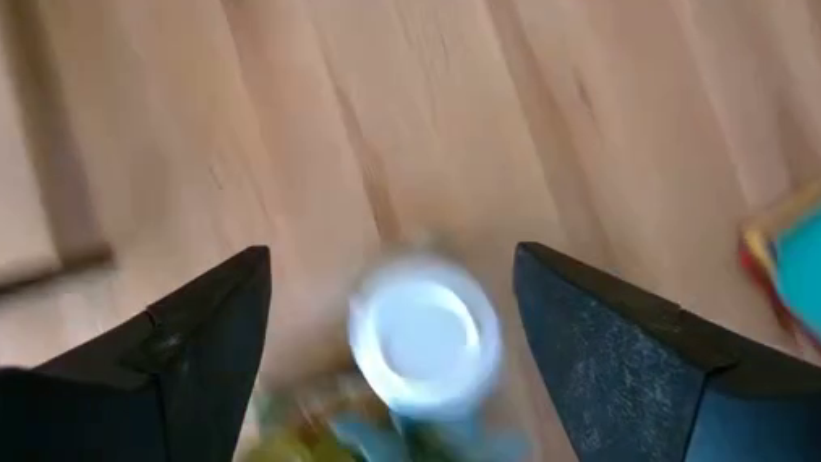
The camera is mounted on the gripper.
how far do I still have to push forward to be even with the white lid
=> 38 mm along the approach axis.
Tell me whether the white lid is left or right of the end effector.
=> Right, I think.
